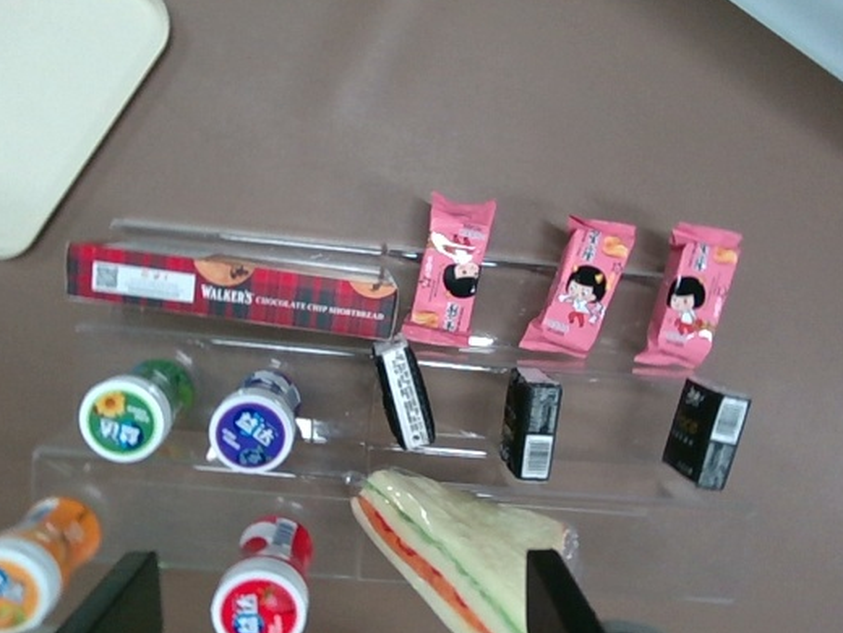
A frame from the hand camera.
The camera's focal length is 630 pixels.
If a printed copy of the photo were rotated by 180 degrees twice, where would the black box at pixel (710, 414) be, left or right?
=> Right
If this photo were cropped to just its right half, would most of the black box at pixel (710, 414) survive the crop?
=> Yes
